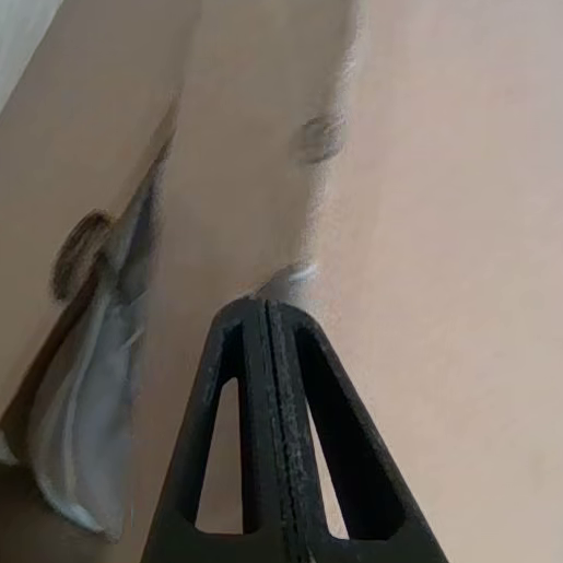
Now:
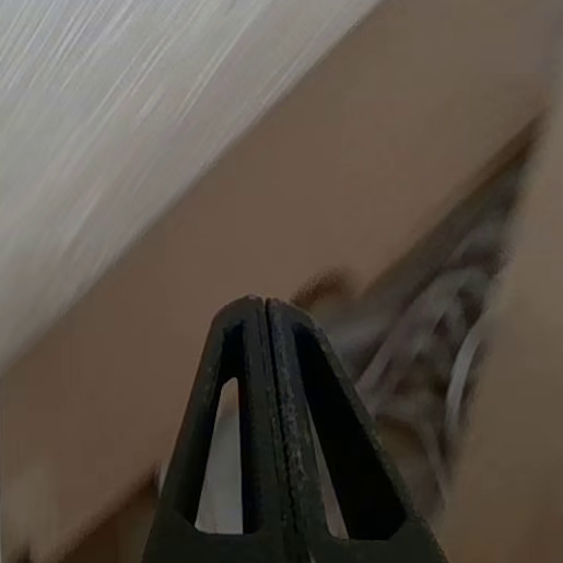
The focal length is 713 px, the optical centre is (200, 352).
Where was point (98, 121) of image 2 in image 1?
out of view
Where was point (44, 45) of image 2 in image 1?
out of view
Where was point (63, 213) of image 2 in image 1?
out of view
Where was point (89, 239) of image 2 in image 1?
out of view
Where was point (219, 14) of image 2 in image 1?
out of view
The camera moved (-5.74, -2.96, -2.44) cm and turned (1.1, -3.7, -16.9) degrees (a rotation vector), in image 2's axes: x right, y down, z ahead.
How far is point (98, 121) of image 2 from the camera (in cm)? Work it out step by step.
Same point in image 1: out of view, so can't triangulate
Depth by eye ≈ 29.7 cm
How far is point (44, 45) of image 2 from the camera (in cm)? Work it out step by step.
Same point in image 1: out of view, so can't triangulate
Depth by eye ≈ 27.3 cm
